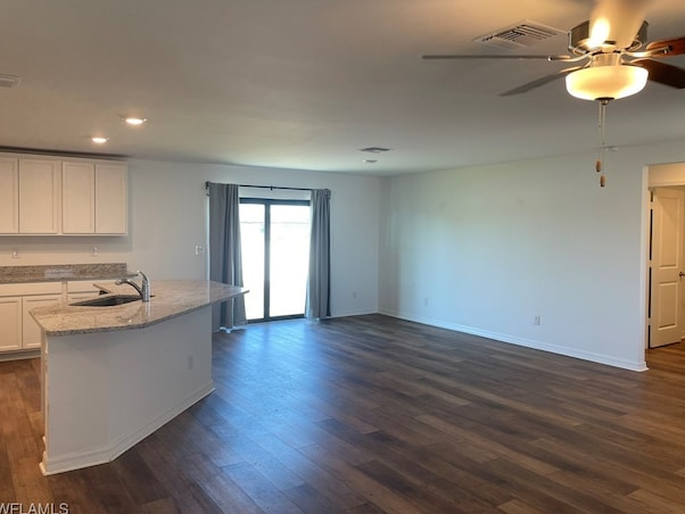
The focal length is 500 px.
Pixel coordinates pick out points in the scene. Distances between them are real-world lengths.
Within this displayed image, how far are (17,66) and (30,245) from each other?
385 cm

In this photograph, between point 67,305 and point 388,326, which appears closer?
point 67,305

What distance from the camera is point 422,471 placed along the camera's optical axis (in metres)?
3.13

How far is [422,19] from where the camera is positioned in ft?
7.13

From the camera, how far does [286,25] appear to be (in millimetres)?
2240

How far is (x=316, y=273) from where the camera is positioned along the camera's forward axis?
8.17 metres

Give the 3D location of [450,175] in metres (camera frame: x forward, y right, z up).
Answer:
(7.57, 1.63, 1.24)

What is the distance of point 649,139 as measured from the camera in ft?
16.2

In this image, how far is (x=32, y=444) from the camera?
3.48 meters

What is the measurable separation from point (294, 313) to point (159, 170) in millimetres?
3066

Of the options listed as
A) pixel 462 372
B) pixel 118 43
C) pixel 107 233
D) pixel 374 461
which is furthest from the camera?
pixel 107 233

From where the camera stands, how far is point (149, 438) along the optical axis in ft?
11.7

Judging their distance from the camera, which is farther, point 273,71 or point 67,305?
point 67,305

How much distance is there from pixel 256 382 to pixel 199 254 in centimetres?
288

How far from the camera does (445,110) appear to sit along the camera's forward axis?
377 cm

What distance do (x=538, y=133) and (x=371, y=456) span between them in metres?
3.27

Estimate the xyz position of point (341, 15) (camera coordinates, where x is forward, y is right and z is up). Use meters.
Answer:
(2.13, 0.00, 1.03)

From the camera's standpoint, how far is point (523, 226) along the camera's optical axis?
21.4 feet

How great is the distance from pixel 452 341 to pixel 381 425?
3.12 m

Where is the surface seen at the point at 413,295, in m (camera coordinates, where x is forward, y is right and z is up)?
(8.34, 1.19, -0.64)

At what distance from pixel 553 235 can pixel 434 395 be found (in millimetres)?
2841

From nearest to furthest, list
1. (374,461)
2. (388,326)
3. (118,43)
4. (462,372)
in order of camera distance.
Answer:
(118,43) < (374,461) < (462,372) < (388,326)

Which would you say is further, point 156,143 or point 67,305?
point 156,143
